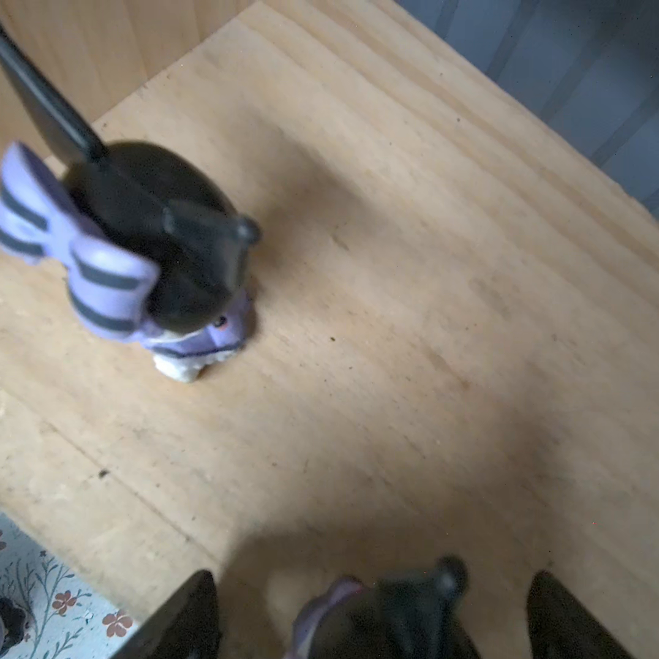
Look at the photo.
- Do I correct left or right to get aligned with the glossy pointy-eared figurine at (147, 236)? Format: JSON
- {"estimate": "left"}
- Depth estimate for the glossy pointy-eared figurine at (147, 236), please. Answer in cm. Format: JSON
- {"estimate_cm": 7.0}
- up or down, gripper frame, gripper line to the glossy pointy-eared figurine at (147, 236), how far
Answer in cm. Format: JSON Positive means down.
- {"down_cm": -7.3}
